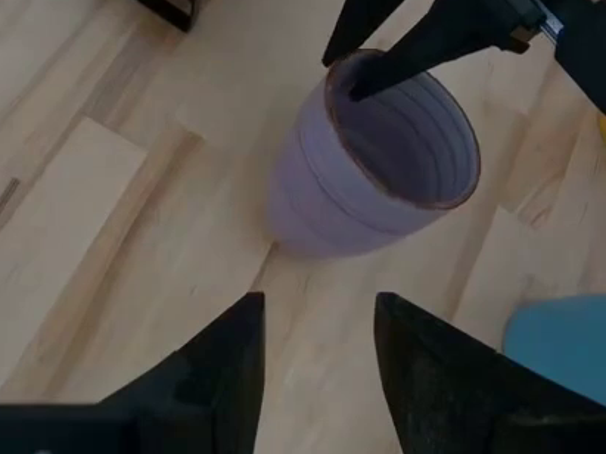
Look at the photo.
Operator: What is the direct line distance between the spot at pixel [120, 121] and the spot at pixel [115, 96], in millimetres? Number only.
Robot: 15
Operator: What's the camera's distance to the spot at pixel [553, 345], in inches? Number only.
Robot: 11.9
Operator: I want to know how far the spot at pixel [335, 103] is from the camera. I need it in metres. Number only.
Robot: 0.231
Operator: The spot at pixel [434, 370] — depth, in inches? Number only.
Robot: 3.0
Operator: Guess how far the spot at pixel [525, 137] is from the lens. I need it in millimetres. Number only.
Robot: 381
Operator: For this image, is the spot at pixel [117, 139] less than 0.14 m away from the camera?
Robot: no
